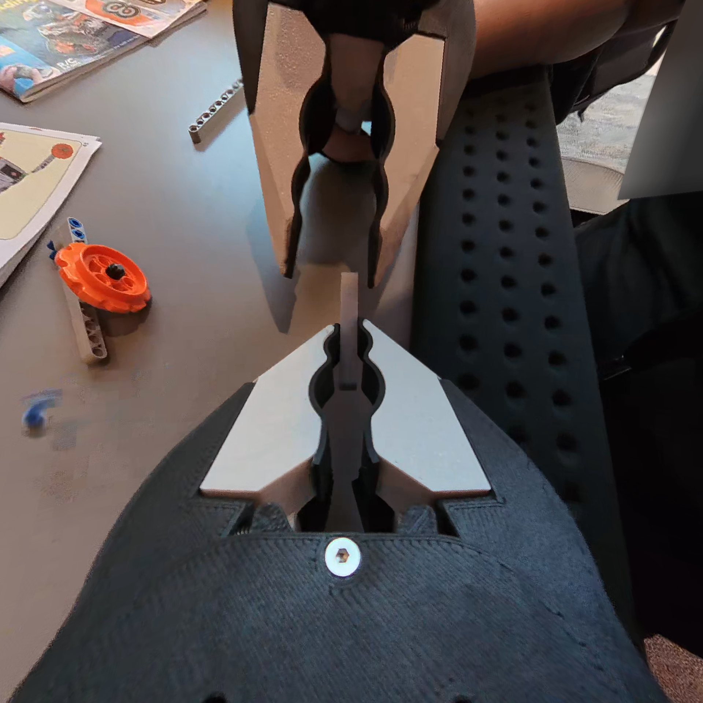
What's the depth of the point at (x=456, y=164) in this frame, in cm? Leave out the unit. 20.1
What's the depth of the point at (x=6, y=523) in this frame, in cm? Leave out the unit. 12.8
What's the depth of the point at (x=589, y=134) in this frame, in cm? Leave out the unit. 141.9
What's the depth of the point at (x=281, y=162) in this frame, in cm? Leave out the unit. 12.1
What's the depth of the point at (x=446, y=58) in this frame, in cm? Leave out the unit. 12.2
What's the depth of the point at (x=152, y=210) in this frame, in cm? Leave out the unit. 19.3
